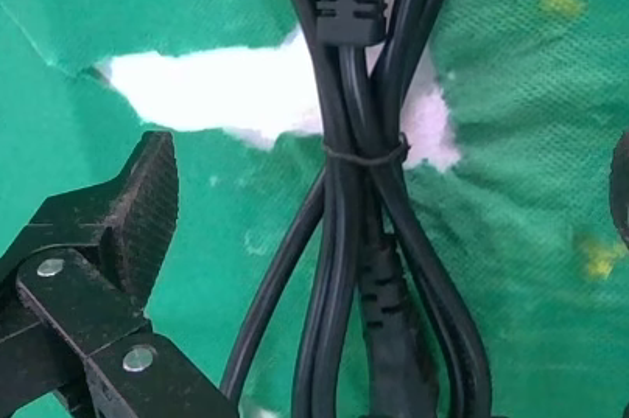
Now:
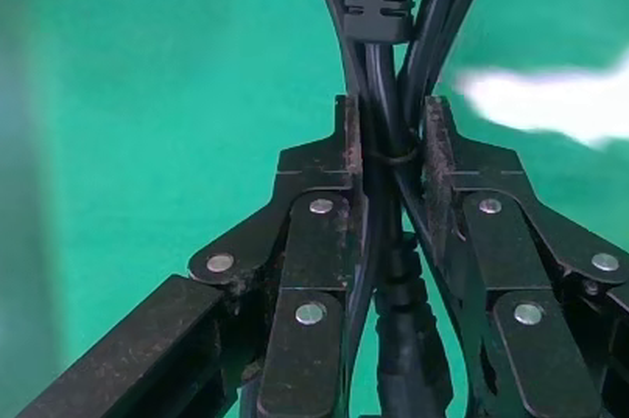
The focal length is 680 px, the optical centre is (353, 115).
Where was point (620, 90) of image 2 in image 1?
[290, 72]
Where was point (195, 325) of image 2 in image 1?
on the gripper
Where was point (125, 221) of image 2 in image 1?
out of view
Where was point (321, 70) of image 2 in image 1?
out of view
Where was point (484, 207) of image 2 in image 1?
on the gripper
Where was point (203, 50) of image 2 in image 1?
out of view
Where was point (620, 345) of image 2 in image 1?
on the gripper
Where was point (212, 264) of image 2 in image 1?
on the gripper
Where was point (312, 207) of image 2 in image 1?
on the gripper
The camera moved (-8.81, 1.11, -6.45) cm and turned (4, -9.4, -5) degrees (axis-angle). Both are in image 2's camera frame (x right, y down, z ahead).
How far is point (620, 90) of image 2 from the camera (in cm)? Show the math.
In image 1: (290, 72)
Lens distortion: small
With the camera's turn undone = (290, 72) rotated by (-4, 9.4, 5) degrees = (404, 119)
Shift in x = 404 − 620 = -216 px
Pixels from centre = 404 − 353 = 51 px
Depth = (focal length × move right − pixels from centre × move ahead) / shift = (680 × (-8.81) − 51 × (-6.45)) / (-216) = (-5990.8 − (-328.95)) / (-216) = -5661.85 / (-216) = 26.2 cm
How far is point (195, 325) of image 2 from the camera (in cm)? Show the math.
In image 1: it moves with the camera, so can't triangulate
Depth by eye ≈ 9.6 cm
